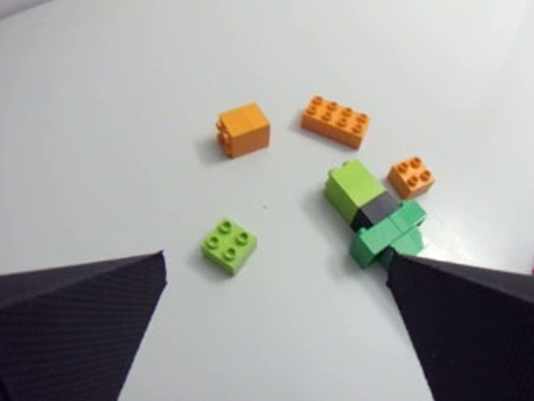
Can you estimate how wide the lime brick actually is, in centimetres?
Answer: ~3.3cm.
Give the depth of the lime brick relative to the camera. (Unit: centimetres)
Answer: ~27.4cm.
